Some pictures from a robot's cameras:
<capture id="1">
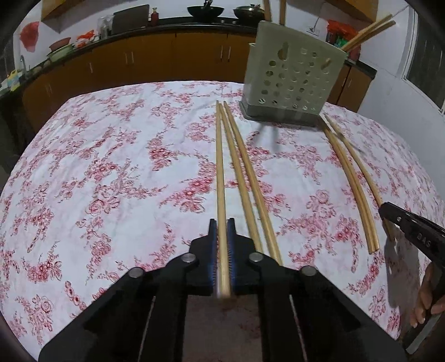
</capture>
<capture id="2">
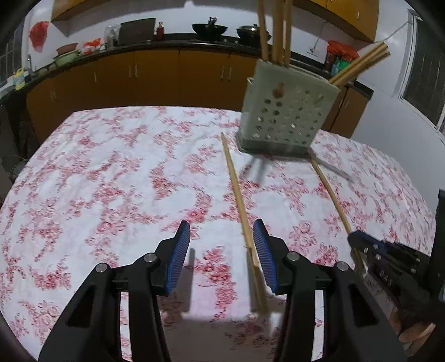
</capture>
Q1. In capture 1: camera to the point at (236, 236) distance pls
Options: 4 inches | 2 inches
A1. 4 inches

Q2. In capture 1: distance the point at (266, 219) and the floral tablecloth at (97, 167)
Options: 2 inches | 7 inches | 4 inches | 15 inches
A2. 7 inches

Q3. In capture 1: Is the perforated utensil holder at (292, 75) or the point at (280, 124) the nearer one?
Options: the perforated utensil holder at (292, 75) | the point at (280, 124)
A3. the perforated utensil holder at (292, 75)

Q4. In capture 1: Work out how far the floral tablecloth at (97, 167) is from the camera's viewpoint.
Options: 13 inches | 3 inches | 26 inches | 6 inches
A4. 6 inches

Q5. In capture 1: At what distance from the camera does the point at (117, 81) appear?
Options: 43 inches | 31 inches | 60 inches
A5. 43 inches

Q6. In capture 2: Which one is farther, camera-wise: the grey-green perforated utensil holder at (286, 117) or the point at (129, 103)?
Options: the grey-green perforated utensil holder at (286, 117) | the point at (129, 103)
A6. the point at (129, 103)

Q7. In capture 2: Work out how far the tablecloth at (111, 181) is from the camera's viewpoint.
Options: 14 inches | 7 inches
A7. 7 inches

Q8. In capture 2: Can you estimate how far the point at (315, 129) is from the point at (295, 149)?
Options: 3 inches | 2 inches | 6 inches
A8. 2 inches

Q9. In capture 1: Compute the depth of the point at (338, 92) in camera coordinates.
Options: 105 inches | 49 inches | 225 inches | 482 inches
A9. 49 inches

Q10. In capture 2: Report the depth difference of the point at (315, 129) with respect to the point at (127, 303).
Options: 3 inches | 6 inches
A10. 6 inches

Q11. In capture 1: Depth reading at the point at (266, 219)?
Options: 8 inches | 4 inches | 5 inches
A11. 5 inches

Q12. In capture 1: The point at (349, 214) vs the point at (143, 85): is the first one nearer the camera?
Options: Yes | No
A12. Yes

